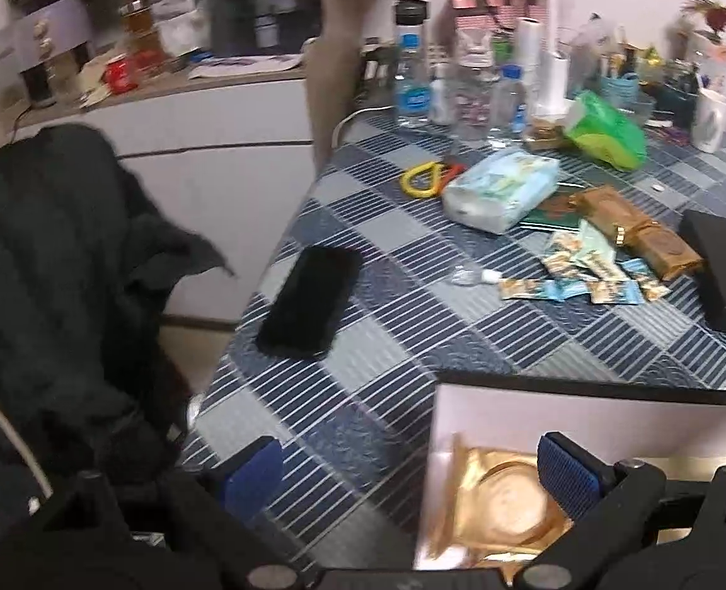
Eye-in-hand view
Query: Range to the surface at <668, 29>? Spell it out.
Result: Eighty-six centimetres
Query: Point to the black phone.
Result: <309, 302>
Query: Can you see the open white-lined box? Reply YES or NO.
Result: YES
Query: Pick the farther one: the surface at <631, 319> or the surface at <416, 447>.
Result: The surface at <631, 319>
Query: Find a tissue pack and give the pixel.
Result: <498, 189>
